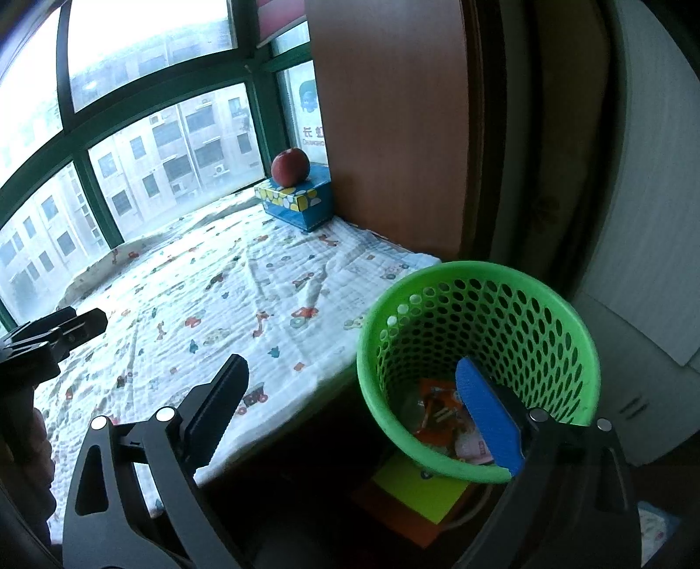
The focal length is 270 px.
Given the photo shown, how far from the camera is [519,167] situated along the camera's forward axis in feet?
1.52

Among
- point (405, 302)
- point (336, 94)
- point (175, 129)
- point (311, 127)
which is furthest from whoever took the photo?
point (311, 127)

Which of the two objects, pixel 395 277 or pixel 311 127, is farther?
pixel 311 127

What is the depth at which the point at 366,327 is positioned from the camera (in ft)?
0.89

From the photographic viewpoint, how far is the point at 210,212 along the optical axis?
729 millimetres

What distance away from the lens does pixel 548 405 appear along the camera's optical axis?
0.25 m

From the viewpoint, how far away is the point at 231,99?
2.185ft

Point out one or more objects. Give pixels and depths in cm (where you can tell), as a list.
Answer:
- green basket (483,362)
- wrappers (442,416): 31.0 cm
- bed (210,307): 42.2 cm

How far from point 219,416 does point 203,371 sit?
0.30 metres

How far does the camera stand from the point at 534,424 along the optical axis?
60 mm

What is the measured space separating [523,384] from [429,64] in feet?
1.50

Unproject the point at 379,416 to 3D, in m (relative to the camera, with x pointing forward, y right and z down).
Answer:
(0.198, 0.022, 0.108)

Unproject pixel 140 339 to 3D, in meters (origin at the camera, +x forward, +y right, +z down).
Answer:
(0.378, -0.391, 0.105)

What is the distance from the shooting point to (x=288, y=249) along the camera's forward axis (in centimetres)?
51.8

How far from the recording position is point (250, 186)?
87.0cm

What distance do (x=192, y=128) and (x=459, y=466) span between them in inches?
38.33

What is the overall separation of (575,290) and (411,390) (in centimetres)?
41.5
